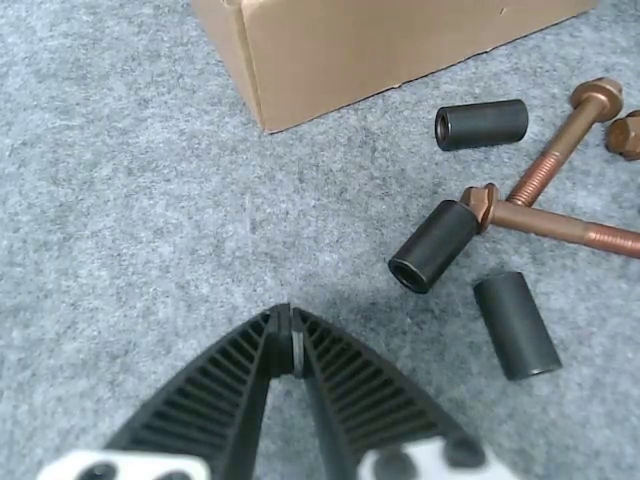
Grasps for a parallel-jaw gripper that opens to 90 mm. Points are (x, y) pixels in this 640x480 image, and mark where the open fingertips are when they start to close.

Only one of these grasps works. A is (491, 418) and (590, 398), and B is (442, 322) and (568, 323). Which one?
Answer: B

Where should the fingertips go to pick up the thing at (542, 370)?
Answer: [[456, 342], [560, 316]]

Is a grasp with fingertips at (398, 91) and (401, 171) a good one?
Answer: No

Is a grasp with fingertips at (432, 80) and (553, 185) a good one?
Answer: No

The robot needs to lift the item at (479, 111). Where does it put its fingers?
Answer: [[471, 96], [484, 173]]

